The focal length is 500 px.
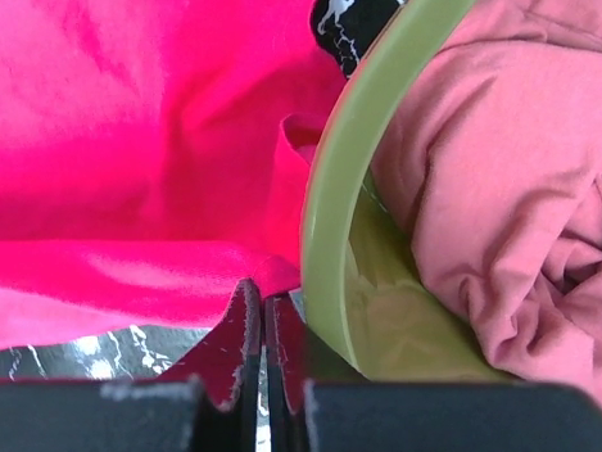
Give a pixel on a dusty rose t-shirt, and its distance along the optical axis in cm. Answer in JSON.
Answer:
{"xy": [521, 198], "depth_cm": 21.4}

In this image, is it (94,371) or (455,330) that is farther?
(94,371)

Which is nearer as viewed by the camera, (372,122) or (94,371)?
(372,122)

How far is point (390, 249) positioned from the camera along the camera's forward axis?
0.235 meters

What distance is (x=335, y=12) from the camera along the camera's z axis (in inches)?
9.64

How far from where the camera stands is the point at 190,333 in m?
0.311

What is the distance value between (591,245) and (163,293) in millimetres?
198

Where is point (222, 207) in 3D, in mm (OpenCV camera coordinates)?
(-43, -10, 275)

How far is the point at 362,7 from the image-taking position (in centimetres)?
24.4

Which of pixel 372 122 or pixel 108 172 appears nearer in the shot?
pixel 372 122

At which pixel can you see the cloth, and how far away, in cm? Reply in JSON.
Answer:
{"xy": [46, 81], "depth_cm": 26.5}

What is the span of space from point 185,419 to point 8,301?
0.297 meters

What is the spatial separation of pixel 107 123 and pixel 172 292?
0.102 metres

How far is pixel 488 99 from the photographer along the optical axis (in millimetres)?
209

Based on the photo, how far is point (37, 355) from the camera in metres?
0.320

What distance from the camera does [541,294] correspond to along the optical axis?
8.84 inches

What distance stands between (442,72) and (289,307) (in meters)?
0.134

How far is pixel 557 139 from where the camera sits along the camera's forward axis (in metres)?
0.210

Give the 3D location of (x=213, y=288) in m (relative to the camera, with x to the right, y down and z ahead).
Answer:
(-0.041, 0.029, 0.236)
